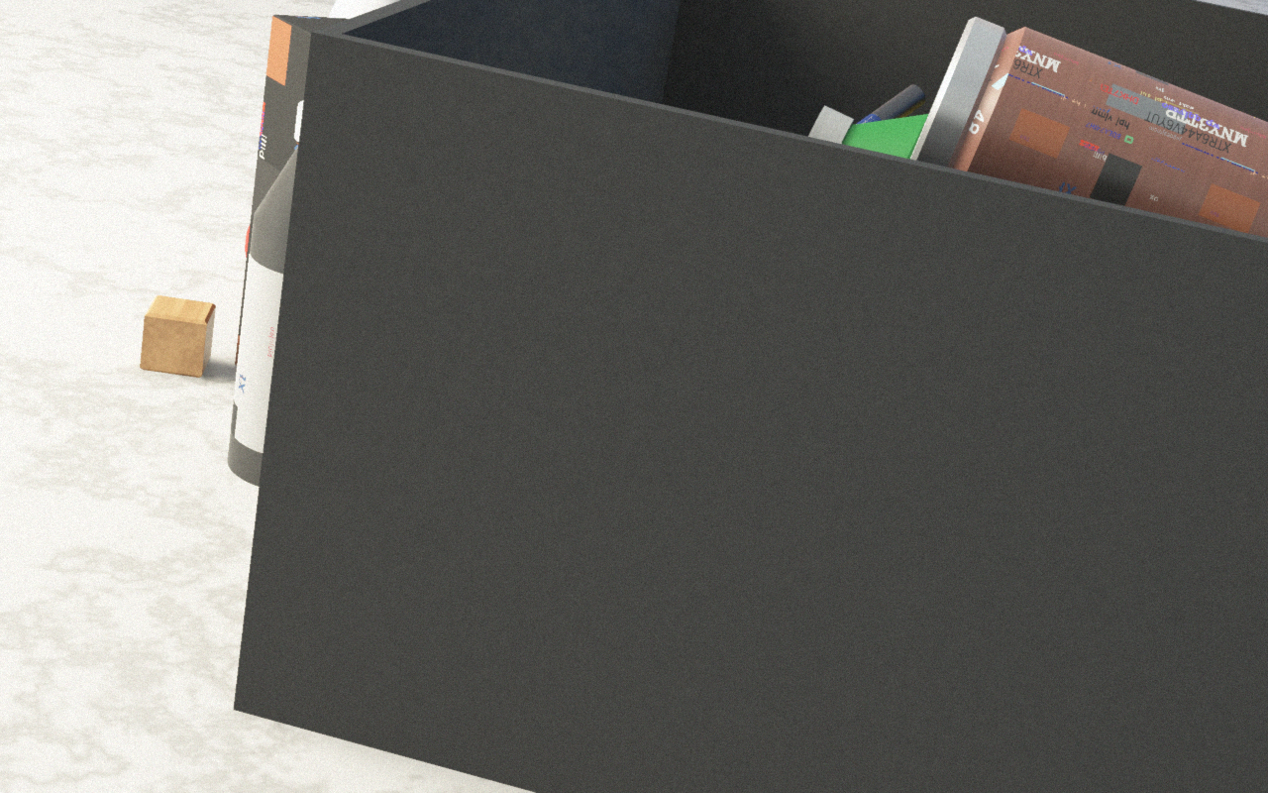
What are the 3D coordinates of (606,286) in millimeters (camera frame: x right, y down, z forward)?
(-8, -31, 528)

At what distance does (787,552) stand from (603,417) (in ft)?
0.22

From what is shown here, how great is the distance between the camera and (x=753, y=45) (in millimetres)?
1092

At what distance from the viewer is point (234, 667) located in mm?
623

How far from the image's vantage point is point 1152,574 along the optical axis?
52.1 centimetres

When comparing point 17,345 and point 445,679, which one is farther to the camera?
point 17,345

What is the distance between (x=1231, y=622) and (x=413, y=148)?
0.870ft

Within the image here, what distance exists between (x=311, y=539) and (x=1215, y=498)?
267 millimetres

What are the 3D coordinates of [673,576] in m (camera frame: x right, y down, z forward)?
(0.012, 0.053, 0.552)

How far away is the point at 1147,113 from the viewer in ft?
2.15

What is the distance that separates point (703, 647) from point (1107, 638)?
117 millimetres

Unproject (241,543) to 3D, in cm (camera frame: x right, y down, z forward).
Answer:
(-14.9, 5.6, 70.7)

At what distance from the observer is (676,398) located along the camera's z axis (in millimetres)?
534

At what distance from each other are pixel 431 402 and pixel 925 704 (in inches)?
6.71

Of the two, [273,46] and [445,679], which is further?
[273,46]

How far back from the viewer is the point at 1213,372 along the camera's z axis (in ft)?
1.64

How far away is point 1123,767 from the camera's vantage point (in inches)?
21.31

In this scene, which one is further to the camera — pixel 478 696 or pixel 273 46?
pixel 273 46

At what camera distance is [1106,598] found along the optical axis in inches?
20.72

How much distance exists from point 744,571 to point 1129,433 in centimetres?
11.7

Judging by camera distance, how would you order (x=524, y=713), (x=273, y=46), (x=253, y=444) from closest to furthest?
(x=524, y=713)
(x=253, y=444)
(x=273, y=46)

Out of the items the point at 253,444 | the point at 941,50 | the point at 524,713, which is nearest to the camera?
the point at 524,713

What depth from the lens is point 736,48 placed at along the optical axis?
1.09 m
